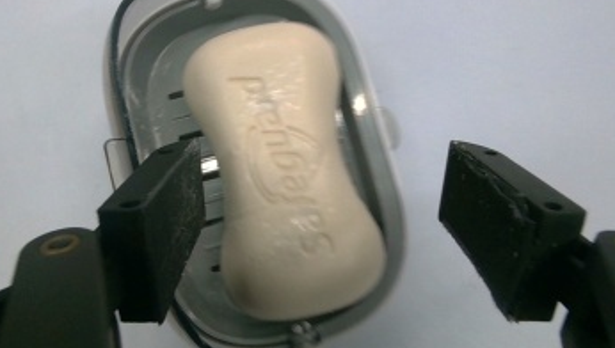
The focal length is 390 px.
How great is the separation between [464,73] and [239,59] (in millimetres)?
118

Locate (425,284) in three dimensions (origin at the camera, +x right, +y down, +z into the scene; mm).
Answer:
(54, 51, 177)

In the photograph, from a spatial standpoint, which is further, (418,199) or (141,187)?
(418,199)

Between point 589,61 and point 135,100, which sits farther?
point 589,61

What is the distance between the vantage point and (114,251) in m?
0.073

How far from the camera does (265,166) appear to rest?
0.125 m

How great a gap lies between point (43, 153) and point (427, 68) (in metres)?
0.185

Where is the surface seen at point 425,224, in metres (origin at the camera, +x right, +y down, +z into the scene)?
(0.054, 0.023, 0.179)

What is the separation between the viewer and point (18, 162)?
6.79 inches

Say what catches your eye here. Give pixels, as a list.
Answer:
- oval grey soap dish [381,150]

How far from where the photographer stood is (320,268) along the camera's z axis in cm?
12.1

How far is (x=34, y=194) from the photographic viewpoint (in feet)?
0.562

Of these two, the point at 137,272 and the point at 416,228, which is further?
the point at 416,228

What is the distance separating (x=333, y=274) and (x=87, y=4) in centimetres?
17.1

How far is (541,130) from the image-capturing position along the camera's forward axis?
188 mm

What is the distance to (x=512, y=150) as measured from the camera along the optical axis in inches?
7.33

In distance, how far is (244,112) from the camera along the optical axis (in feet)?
0.413

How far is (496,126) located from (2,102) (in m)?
0.233
